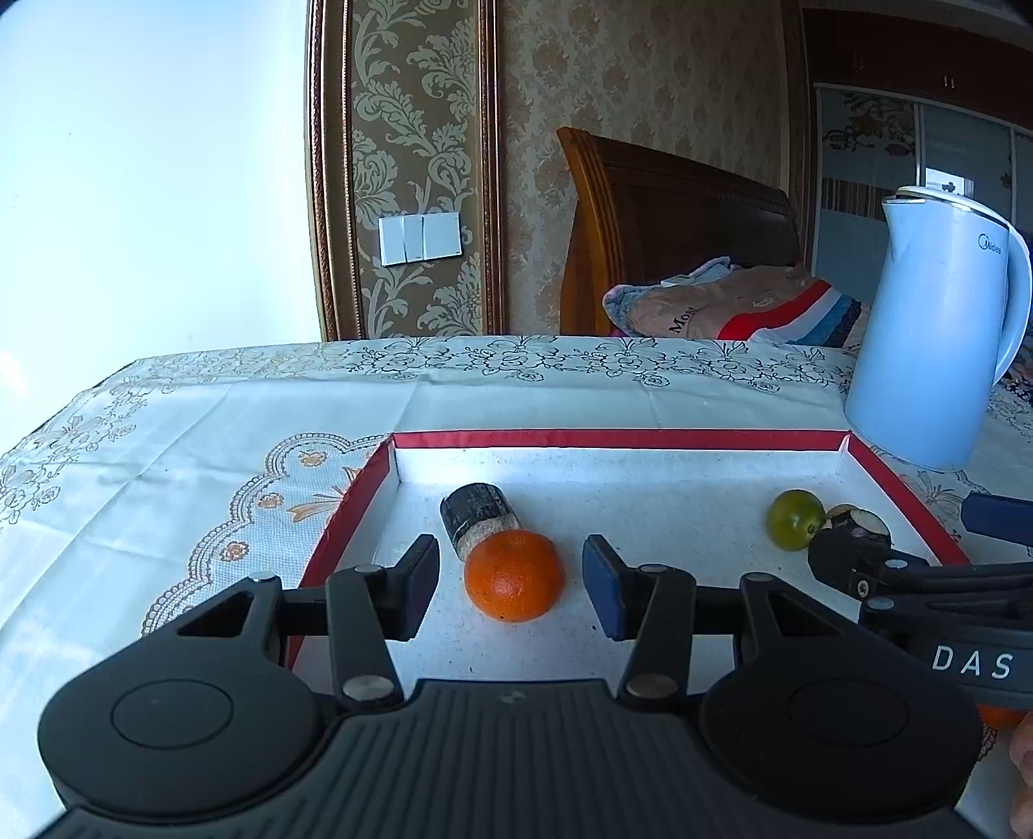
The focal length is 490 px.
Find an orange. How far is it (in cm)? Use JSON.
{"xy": [514, 578], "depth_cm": 19.0}
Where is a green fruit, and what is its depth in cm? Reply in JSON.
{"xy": [794, 517], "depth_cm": 21.9}
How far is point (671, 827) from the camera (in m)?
0.035
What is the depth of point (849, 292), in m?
2.804
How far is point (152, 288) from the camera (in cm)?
62.2
